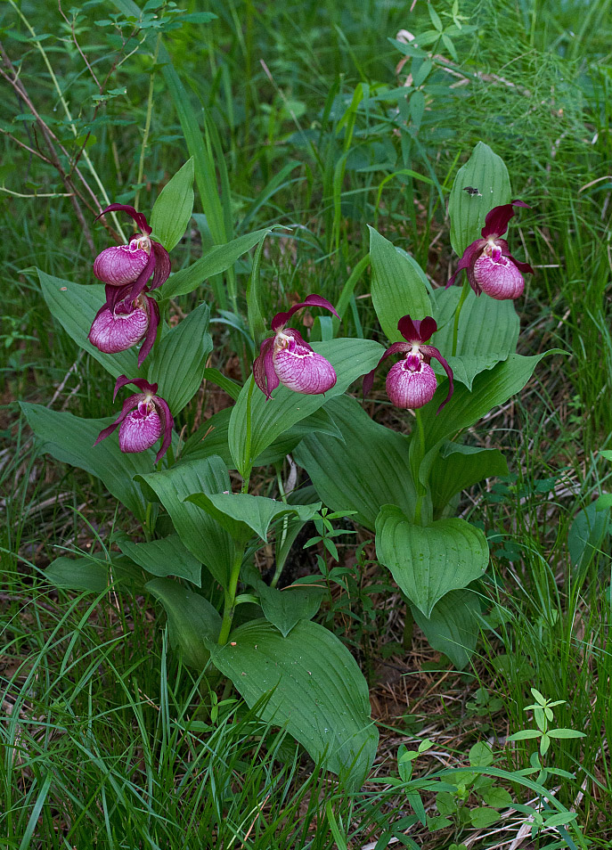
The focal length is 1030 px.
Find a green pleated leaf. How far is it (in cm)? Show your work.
Position in the image: (306, 691)
Endpoints: (240, 627), (373, 757)
Size in the image = √((373 - 240)² + (757 - 627)²) = 186 px
Real size ≈ 11.7 cm
Distance from the camera = focal length × real size / size in the image = 1030 × 11.7 / 186 = 64.8 cm
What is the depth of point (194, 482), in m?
0.67
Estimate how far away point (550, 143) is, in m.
0.94
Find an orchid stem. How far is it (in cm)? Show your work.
Position in the image: (248, 437)
Endpoints: (246, 492), (251, 375)
Size in the image = √((251 - 246)² + (492 - 375)²) = 117 px
Real size ≈ 7.5 cm
Distance from the camera = focal length × real size / size in the image = 1030 × 7.5 / 117 = 66.0 cm
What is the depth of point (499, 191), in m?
0.73
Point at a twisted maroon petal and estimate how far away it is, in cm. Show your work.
Position in the image: (444, 366)
Endpoints: (432, 346), (450, 399)
Size in the image = √((450 - 432)² + (399 - 346)²) = 56 px
Real size ≈ 3.6 cm
Distance from the camera = focal length × real size / size in the image = 1030 × 3.6 / 56 = 66.2 cm
